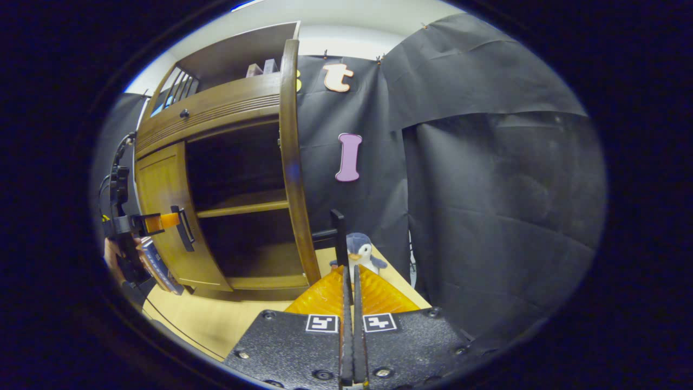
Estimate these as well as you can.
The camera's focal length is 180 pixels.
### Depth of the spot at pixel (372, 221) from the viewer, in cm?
Roughly 120.8 cm from the viewpoint.

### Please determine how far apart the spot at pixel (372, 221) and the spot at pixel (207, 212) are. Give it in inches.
Straight line: 40.6 in.

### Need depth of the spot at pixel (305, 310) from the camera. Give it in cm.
The camera is 7.6 cm from the spot at pixel (305, 310).

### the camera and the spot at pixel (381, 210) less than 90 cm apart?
no

